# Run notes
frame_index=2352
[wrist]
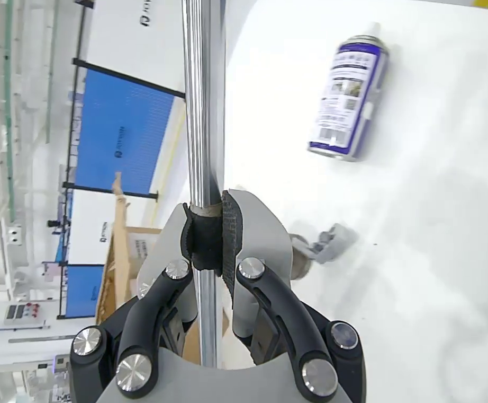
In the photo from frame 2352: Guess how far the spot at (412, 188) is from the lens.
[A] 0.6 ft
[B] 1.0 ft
[A]

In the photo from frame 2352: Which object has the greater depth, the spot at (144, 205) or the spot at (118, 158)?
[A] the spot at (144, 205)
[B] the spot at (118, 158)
[A]

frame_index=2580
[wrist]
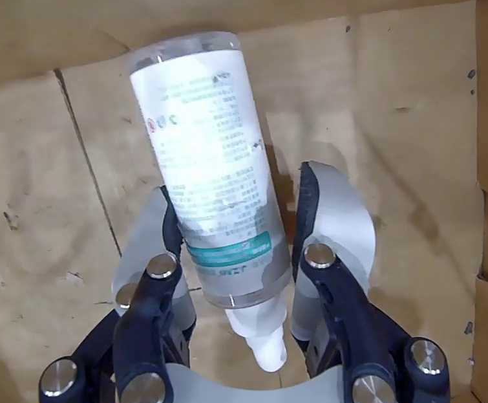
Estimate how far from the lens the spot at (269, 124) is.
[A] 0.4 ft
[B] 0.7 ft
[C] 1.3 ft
[A]

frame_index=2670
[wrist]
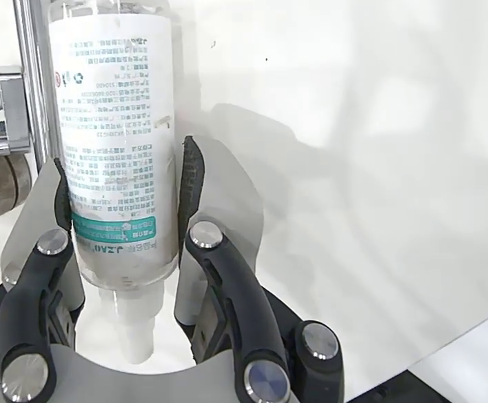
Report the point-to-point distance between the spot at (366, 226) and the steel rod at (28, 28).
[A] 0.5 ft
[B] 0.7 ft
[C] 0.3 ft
[A]

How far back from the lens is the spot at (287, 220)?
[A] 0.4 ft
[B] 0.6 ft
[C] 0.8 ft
[A]

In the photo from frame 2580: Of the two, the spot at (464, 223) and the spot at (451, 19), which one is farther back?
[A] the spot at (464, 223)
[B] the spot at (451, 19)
[A]

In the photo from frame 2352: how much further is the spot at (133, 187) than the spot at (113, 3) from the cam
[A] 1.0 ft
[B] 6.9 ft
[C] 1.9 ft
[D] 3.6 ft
[D]

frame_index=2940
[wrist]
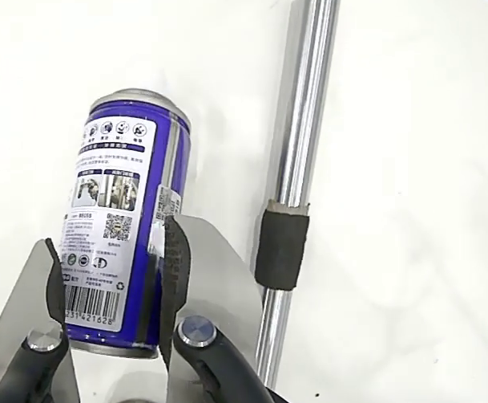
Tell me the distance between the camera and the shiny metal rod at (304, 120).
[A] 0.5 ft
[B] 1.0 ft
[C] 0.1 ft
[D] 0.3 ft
[A]

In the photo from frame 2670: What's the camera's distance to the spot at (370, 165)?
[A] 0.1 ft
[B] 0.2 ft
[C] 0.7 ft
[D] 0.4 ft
[D]

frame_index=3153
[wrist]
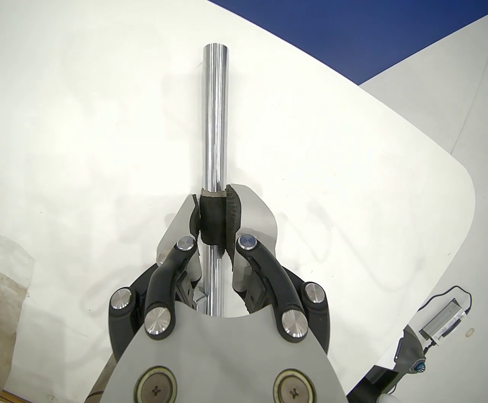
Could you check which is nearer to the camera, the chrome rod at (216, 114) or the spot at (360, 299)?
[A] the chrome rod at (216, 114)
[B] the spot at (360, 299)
[A]

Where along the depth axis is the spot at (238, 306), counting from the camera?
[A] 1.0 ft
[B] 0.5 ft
[B]

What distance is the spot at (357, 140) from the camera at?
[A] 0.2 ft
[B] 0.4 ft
[B]

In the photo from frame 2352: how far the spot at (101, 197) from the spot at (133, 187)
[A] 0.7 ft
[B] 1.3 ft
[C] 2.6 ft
[B]

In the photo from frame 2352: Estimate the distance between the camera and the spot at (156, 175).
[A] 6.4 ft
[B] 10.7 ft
[B]

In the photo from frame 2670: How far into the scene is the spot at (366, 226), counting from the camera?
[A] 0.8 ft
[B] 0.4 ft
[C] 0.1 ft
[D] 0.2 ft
[B]

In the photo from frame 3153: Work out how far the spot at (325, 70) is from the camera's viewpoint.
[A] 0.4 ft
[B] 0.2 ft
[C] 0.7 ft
[A]

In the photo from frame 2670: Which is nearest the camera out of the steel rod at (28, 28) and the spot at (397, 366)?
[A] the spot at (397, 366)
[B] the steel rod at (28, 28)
[B]

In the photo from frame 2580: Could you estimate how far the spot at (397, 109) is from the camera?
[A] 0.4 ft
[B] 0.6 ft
[A]

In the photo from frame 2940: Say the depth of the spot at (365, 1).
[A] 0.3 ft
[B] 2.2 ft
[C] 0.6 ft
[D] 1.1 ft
[C]

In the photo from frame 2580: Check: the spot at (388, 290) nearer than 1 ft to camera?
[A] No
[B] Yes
[B]

